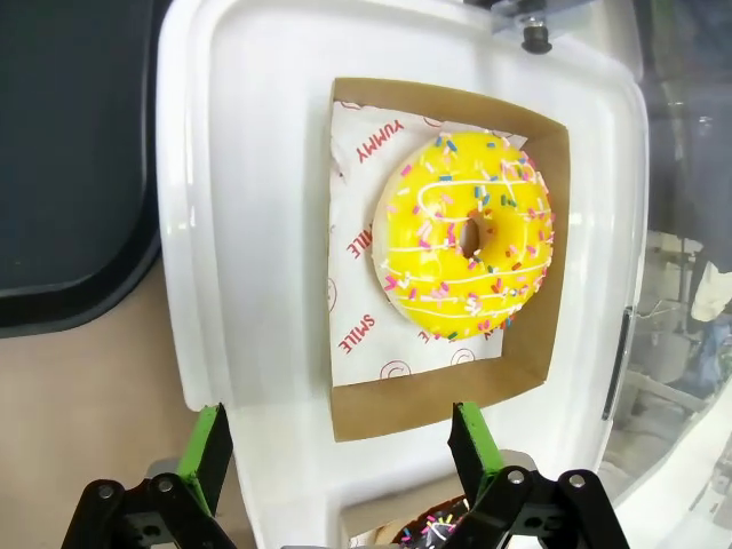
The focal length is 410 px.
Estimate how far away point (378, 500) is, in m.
0.219
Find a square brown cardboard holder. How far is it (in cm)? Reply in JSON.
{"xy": [374, 408], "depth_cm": 18.5}
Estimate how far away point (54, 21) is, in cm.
10.8
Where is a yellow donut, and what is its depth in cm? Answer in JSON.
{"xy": [469, 177], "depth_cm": 16.1}
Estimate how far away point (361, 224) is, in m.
0.176
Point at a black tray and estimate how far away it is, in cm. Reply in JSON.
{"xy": [80, 237], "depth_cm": 13.6}
